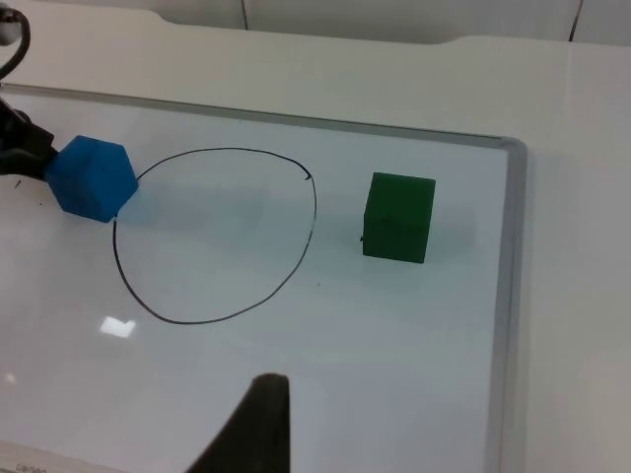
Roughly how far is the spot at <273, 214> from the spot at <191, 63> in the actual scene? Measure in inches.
Around 10.8 inches.
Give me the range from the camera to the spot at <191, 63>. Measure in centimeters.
Somewhere near 69.6 centimeters.
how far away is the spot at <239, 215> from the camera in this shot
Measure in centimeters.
I'd say 52.4 centimeters.
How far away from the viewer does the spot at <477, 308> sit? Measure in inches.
17.5 inches.
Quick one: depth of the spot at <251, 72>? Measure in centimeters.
The depth is 67.6 centimeters.
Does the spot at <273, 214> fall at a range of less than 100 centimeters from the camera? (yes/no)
Yes.
